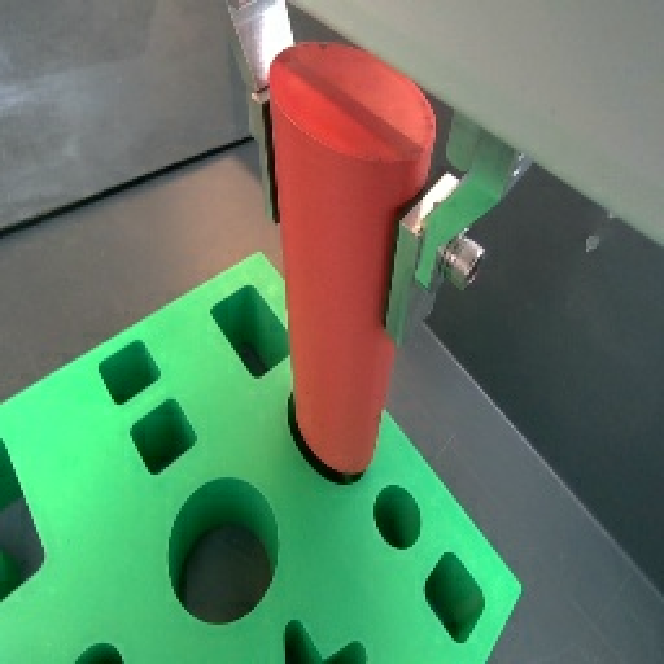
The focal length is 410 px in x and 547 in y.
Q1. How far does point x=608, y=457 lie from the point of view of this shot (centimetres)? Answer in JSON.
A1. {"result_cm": 28.3}

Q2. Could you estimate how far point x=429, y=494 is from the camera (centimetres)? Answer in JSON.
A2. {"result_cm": 22.8}

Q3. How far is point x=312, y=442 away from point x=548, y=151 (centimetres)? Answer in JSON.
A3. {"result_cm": 15.5}

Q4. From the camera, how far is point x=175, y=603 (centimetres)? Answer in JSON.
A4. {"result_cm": 18.0}

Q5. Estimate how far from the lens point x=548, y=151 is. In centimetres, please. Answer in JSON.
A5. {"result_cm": 6.9}

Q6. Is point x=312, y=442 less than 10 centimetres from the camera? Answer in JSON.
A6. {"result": false}

